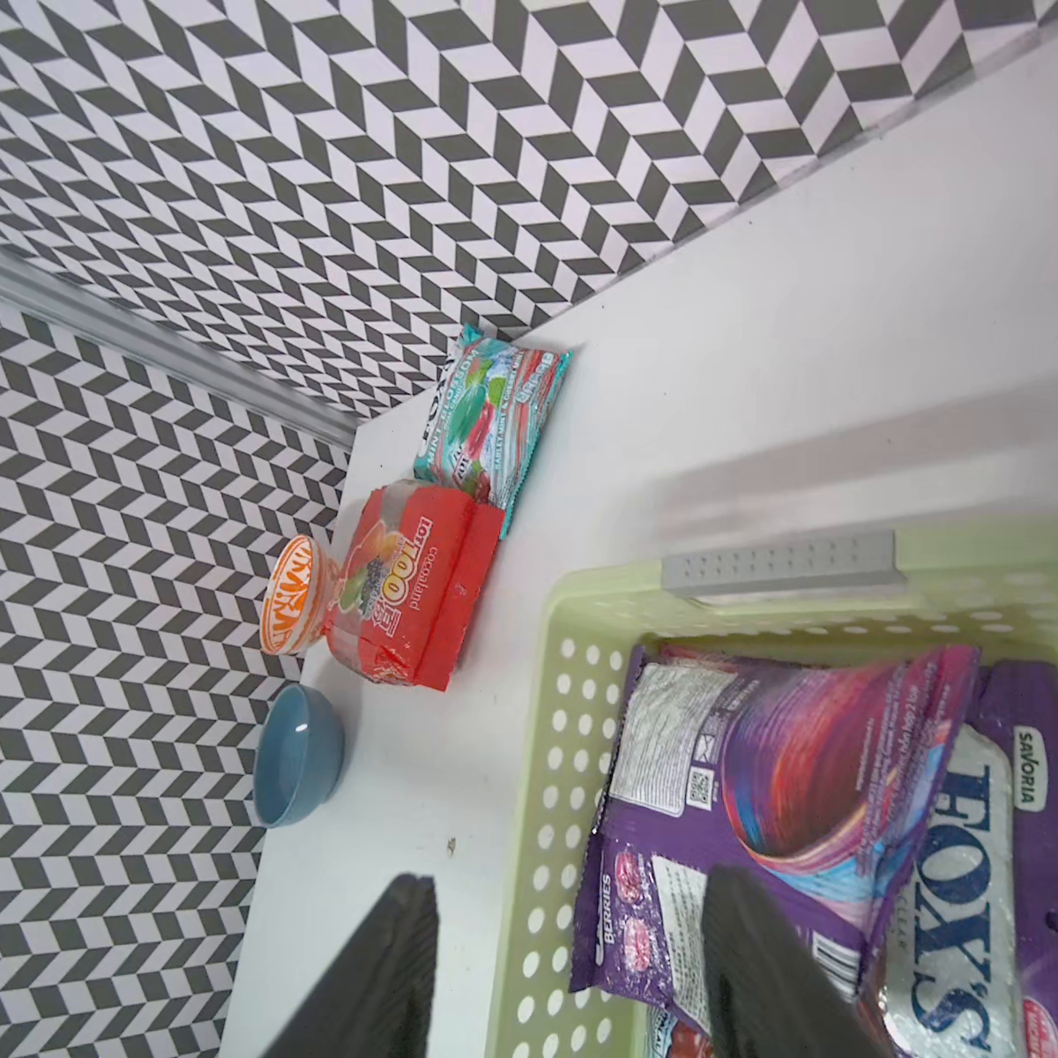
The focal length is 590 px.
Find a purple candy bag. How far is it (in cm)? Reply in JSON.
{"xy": [778, 765], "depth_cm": 19.8}
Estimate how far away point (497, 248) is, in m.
0.431
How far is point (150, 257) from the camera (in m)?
0.496
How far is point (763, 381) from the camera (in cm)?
31.7
